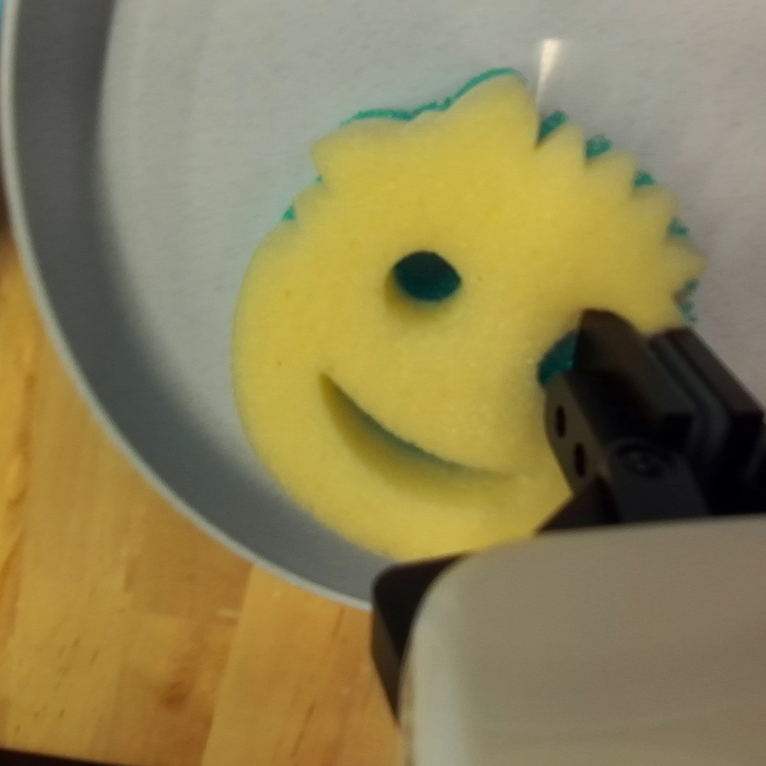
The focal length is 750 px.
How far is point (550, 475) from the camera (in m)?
0.161
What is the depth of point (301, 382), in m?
0.160
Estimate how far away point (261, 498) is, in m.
0.210
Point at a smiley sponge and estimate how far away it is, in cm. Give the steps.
Location: (474, 227)
Edges: (312, 513), (570, 125)
Apparent size = sqrt((570 - 312)**2 + (513 - 125)**2) = 466 px
True size ~ 9.6 cm
Distance = focal length * true size / apparent size = 750 * 9.6 / 466 = 15.5 cm
